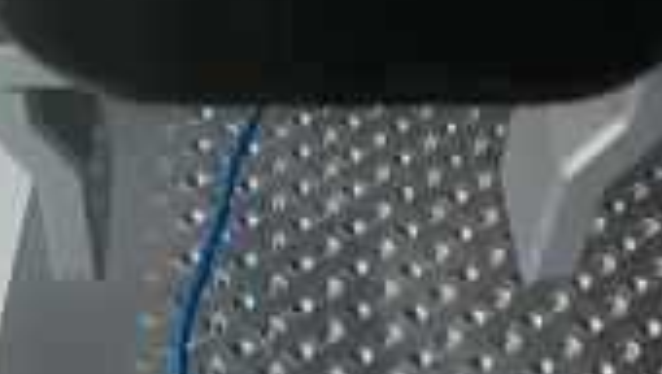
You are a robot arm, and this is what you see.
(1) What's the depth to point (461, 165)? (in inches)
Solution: 18.7 in.
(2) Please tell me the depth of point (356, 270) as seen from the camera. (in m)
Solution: 0.431 m.
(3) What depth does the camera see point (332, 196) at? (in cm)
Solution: 45.3 cm.
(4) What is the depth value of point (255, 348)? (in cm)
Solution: 39.6 cm.
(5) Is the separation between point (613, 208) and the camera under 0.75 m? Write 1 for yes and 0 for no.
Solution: 1
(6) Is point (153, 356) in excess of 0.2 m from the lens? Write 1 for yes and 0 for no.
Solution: 1
